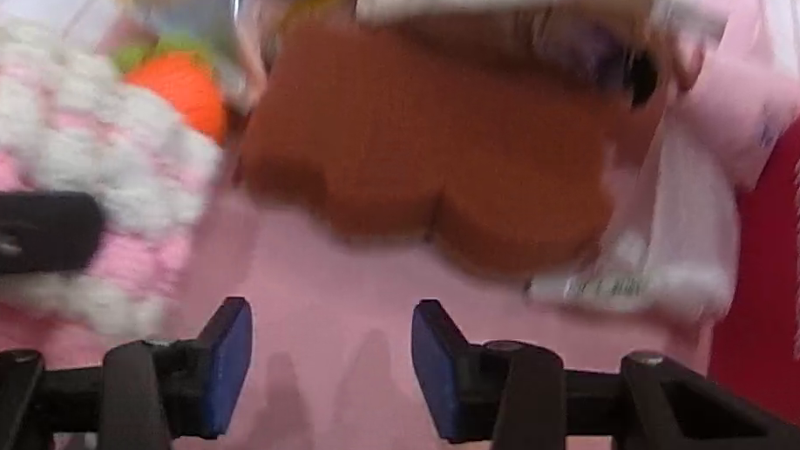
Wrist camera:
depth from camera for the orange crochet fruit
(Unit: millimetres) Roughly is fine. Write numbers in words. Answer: two hundred three millimetres
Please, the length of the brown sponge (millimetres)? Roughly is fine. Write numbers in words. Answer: one hundred fourteen millimetres
